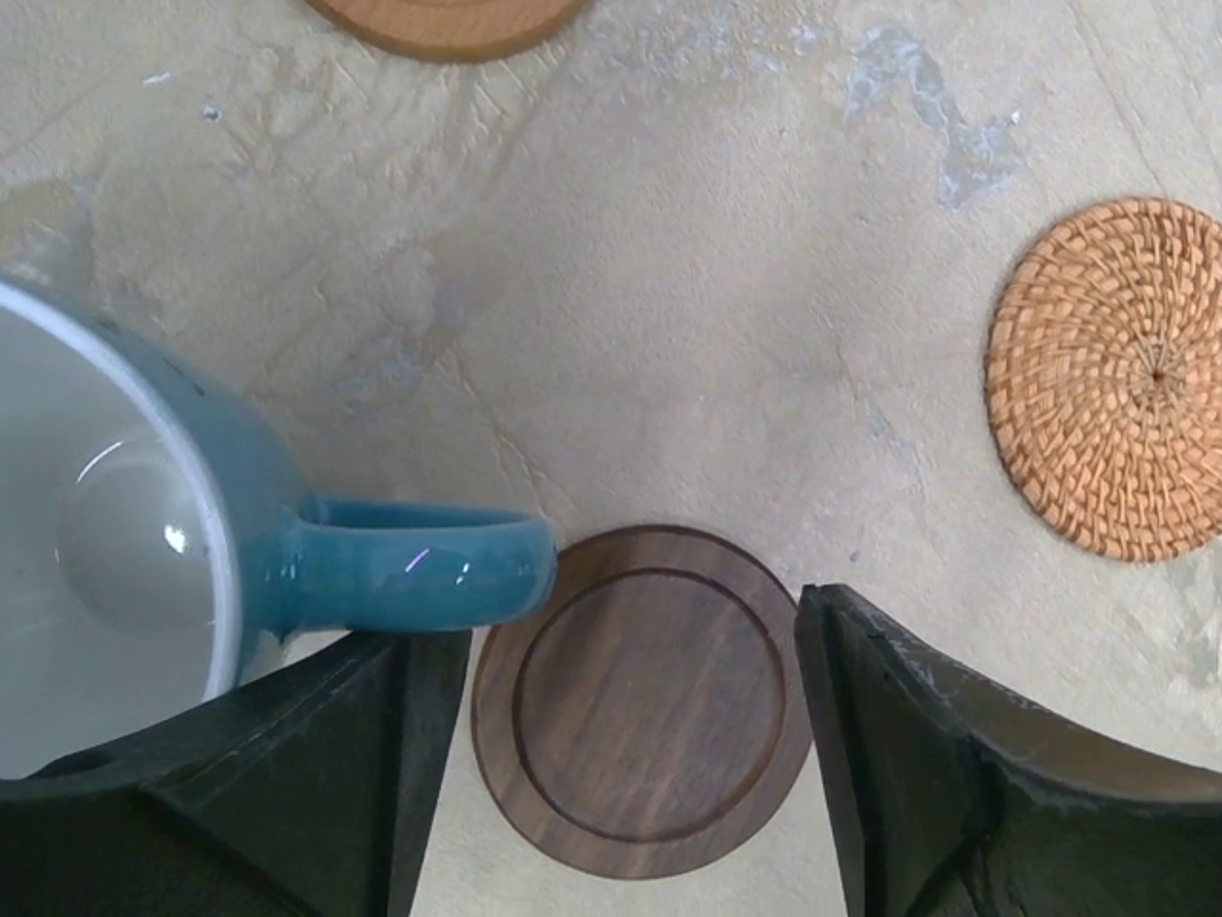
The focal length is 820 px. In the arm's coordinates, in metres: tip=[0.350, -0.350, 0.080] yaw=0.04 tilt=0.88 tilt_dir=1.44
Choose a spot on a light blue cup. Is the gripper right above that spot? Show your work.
Light blue cup: at (37, 554)
Spot straight below the gripper: (601, 575)
Offset right in the picture ≈ -0.120 m
Offset up in the picture ≈ 0.007 m
Picture right, in the arm's axes = (cos(yaw), sin(yaw)) = (cos(0.04), sin(0.04)) = (0.999, 0.040)
Picture up, in the arm's axes = (-sin(yaw), cos(yaw)) = (-0.040, 0.999)
Move = offset right × picture right + offset up × picture up = -0.120 × (0.999, 0.040) + 0.007 × (-0.040, 0.999) = (-0.120, 0.002) m
Target = tip + move = (0.350, -0.350) + (-0.120, 0.002) = (0.230, -0.348) m
Length of the move = √((-0.120)² + 0.002²) = 0.120 m
Lined up (within 0.02 m)? 0.120 ≥ 0.02, so no
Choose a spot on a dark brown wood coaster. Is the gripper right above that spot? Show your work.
Dark brown wood coaster: at (640, 726)
Spot straight below the gripper: (601, 575)
Offset right in the picture ≈ 0.010 m
Offset up in the picture ≈ -0.038 m
Picture right, in the arm's axes = (cos(yaw), sin(yaw)) = (cos(0.04), sin(0.04)) = (0.999, 0.040)
Picture up, in the arm's axes = (-sin(yaw), cos(yaw)) = (-0.040, 0.999)
Move = offset right × picture right + offset up × picture up = 0.010 × (0.999, 0.040) + (-0.038) × (-0.040, 0.999) = (0.012, -0.038) m
Target = tip + move = (0.350, -0.350) + (0.012, -0.038) = (0.362, -0.388) m
Length of the move = √(0.012² + (-0.038)²) = 0.040 m
Lined up (within 0.02 m)? 0.040 ≥ 0.02, so no
